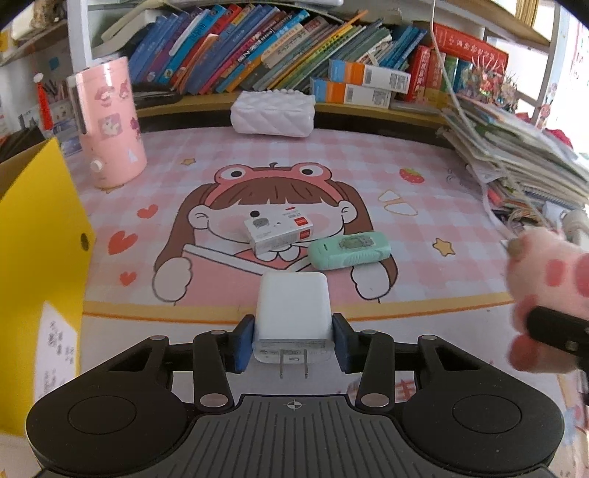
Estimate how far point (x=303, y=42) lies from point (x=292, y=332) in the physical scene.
498 mm
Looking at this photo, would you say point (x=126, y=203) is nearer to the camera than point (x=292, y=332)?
no
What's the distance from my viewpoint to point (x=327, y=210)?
271 mm
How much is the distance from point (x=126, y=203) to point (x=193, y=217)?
96 mm
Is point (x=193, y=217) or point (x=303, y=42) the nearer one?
point (x=193, y=217)
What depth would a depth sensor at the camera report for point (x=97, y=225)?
240 mm
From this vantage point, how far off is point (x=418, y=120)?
427 mm
